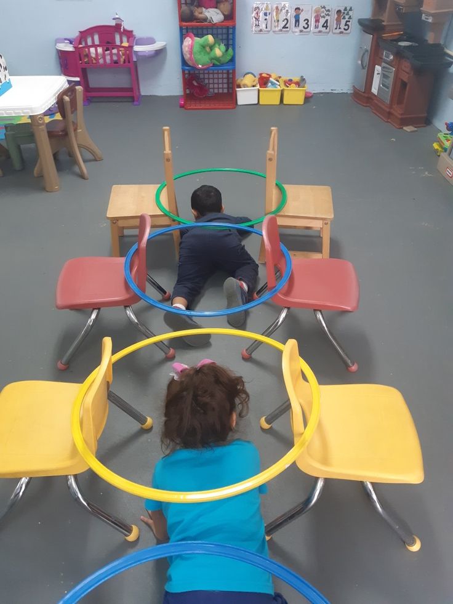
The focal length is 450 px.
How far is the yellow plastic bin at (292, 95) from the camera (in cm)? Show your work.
Edges: (281, 96), (305, 96)
Physical span ≈ 28.3 cm
Span in pixels = 305 - 281 = 24 px
Distance from the camera = focal length × physical span / span in pixels = 450 × 28.3 / 24 = 530.6 cm
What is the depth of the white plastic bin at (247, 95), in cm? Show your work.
Edges: (236, 96), (258, 96)
Physical span ≈ 26.3 cm
Span in pixels = 258 - 236 = 22 px
Distance from the camera = focal length × physical span / span in pixels = 450 × 26.3 / 22 = 538.0 cm
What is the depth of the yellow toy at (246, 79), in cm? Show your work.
Edges: (236, 80), (258, 80)
Physical span ≈ 25.9 cm
Span in pixels = 258 - 236 = 22 px
Distance from the camera = focal length × physical span / span in pixels = 450 × 25.9 / 22 = 529.8 cm
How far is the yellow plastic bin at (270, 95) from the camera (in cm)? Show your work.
Edges: (258, 96), (281, 96)
Physical span ≈ 27.1 cm
Span in pixels = 281 - 258 = 23 px
Distance from the camera = focal length × physical span / span in pixels = 450 × 27.1 / 23 = 530.2 cm
